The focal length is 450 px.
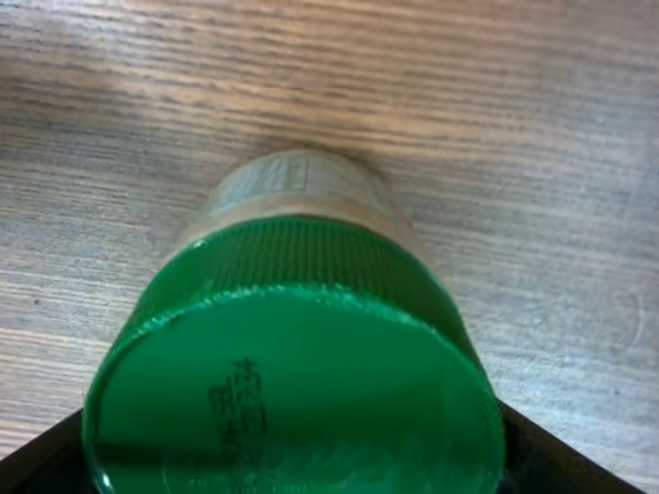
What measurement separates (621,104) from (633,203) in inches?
1.24

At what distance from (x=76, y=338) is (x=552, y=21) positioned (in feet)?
0.600

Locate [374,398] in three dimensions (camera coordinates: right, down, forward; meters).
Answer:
(0.006, 0.021, 0.062)

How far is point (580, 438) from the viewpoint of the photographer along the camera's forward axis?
18.3cm

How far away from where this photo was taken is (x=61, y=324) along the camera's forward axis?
155 mm

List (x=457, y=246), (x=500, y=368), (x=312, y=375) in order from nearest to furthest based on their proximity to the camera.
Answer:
1. (x=312, y=375)
2. (x=457, y=246)
3. (x=500, y=368)

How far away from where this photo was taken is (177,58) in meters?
0.121

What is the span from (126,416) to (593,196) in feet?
0.464

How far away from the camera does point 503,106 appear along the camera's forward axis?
5.10 inches

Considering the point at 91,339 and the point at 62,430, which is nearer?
the point at 62,430

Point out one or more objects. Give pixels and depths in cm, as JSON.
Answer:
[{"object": "green lid", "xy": [291, 371], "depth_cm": 6.0}]

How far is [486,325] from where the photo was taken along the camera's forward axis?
16.0 cm

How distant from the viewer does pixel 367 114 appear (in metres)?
0.129

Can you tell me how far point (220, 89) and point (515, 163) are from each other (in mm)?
90

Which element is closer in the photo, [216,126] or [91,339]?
[216,126]

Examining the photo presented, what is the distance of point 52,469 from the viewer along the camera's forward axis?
0.061 m

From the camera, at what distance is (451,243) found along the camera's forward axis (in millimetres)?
147

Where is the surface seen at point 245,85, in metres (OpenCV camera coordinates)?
(-0.024, -0.046, 0.125)
